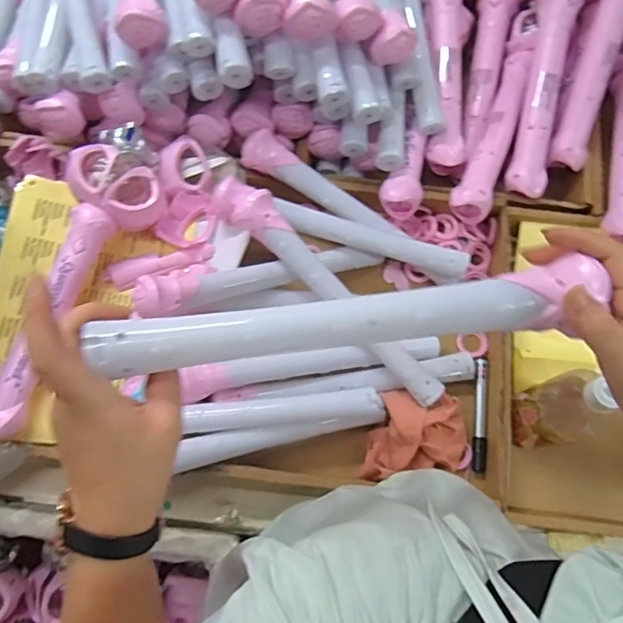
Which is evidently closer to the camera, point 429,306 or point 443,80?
point 429,306

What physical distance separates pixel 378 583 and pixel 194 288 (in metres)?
0.388

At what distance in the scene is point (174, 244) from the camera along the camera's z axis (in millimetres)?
677

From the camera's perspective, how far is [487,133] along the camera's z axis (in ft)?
2.320

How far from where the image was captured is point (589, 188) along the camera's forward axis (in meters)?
0.709

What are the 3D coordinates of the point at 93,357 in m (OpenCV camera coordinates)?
(-0.115, 0.024, 0.293)

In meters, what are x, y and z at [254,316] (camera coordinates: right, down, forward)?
(-0.033, 0.003, 0.317)

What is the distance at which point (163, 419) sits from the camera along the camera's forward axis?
0.309 m

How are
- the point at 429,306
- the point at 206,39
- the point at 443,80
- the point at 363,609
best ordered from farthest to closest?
the point at 443,80 > the point at 206,39 > the point at 429,306 > the point at 363,609

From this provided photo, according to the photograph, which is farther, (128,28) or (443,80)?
(443,80)

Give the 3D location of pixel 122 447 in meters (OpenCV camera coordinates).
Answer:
(-0.098, 0.070, 0.287)

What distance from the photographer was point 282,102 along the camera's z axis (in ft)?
2.212

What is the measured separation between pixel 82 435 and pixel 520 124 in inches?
24.92

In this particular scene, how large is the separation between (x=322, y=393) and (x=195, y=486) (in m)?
0.176

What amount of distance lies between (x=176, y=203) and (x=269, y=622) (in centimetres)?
53.2

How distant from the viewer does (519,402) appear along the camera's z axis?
2.074ft

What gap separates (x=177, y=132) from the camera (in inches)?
28.12

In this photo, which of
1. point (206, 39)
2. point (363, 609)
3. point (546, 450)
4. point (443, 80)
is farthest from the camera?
point (443, 80)

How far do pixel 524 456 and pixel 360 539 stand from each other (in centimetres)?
41.5

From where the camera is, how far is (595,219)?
2.266ft

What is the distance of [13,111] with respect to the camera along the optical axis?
2.405 ft

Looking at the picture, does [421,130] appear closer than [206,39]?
No

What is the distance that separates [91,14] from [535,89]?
0.539 m
